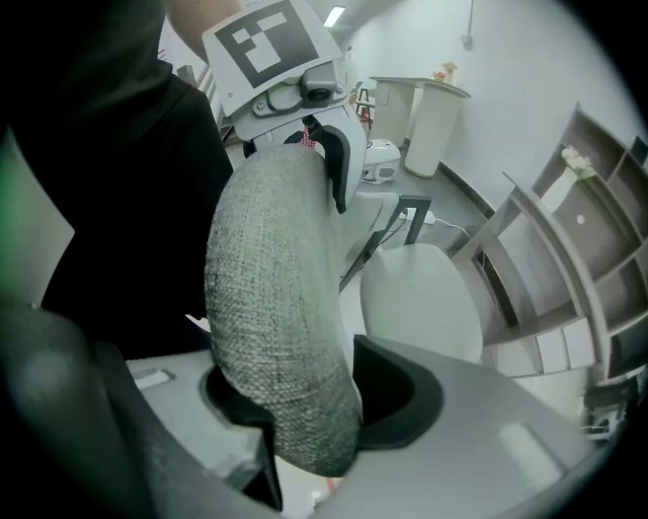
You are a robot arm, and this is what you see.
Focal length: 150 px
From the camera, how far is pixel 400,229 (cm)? 80 centimetres
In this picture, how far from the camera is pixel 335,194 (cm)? 17 centimetres
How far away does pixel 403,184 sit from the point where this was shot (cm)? 104 centimetres
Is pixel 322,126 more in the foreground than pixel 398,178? yes
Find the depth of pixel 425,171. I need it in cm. 108 centimetres
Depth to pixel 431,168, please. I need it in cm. 106 centimetres
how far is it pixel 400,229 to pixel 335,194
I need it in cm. 76 centimetres
